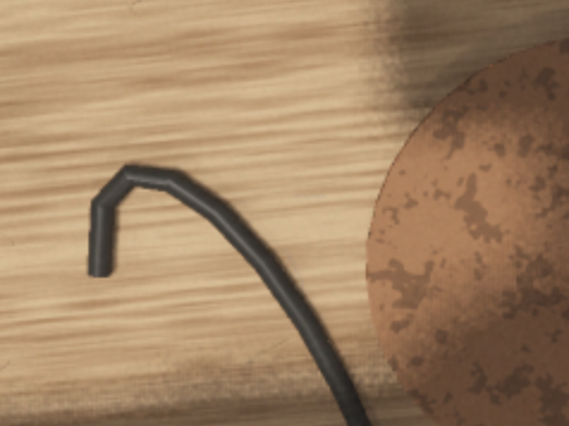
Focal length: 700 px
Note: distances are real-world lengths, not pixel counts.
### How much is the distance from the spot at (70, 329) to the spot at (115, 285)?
0.013 m

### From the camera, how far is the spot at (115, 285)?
0.142 m

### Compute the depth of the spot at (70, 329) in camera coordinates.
0.145 m

